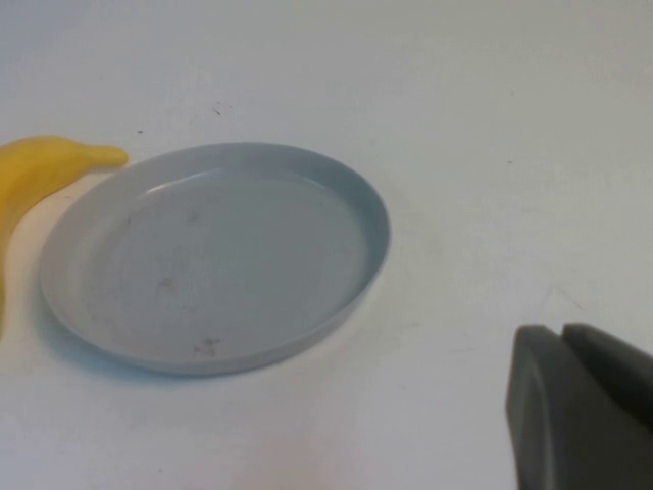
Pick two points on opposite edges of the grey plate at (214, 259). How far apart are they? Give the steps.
Real span ≈ 18.0 cm
Opposite edges: (40, 281), (389, 237)
Span in pixels = √((389 - 40)² + (281 - 237)²) = 352 px
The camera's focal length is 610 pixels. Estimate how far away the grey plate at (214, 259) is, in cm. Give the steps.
Distance from the camera = focal length · real span / span in pixels = 610 · 18.0 / 352 = 31.2 cm
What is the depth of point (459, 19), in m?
0.597
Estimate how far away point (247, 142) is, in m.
0.395
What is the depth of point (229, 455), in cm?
24.9
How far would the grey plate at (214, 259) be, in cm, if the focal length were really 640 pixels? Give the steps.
Distance from the camera = focal length · real span / span in pixels = 640 · 18.0 / 352 = 32.7 cm
